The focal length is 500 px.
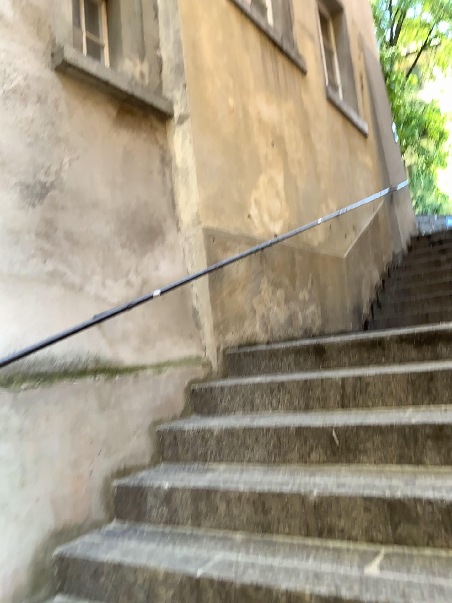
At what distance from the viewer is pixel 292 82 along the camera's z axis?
15.2 ft

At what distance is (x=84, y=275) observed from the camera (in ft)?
7.73

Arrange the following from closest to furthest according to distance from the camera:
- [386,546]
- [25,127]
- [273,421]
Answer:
1. [386,546]
2. [273,421]
3. [25,127]

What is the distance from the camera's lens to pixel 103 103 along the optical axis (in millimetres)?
2760

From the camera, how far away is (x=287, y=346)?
2.77 metres

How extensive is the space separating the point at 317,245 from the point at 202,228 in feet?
5.40

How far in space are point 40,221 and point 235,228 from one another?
4.57 feet

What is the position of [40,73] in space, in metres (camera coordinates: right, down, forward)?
(-0.90, -1.10, 2.43)

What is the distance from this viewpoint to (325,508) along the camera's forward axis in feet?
5.31

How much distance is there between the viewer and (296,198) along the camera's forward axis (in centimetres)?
427

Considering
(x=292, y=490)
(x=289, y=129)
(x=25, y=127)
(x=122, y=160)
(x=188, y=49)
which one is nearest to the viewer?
(x=292, y=490)

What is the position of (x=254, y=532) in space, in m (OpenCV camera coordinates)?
(0.09, 0.81, 1.74)

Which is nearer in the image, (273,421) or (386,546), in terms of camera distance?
(386,546)

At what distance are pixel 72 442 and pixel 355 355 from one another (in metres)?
1.38

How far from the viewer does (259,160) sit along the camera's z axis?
3766mm

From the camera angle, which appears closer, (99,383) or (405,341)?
(99,383)

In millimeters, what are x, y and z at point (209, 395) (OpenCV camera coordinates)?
(-89, 489, 2562)

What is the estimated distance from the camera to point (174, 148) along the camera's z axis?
3074mm

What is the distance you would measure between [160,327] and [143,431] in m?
0.56

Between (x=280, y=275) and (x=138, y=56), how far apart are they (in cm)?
172

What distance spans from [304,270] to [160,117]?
1631mm

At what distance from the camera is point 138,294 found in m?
2.57

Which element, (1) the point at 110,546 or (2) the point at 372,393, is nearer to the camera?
(1) the point at 110,546
